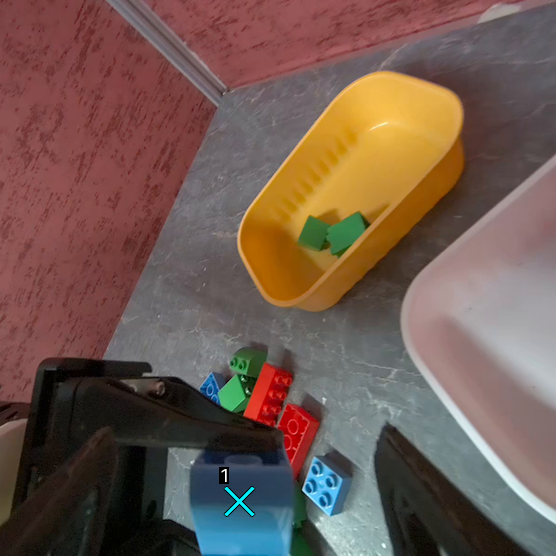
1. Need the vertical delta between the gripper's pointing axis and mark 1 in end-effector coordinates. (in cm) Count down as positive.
+1.1
